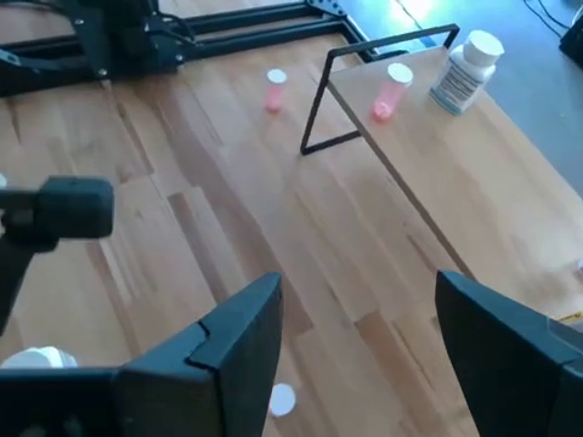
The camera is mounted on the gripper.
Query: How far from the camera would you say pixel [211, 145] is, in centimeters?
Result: 56.3 centimeters
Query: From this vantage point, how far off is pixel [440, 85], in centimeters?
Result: 44.8 centimeters
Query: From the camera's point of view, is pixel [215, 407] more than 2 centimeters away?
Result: yep
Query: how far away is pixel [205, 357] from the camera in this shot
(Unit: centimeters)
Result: 6.2 centimeters
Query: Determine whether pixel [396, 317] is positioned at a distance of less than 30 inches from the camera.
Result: yep
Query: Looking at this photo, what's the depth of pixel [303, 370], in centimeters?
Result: 43.6 centimeters
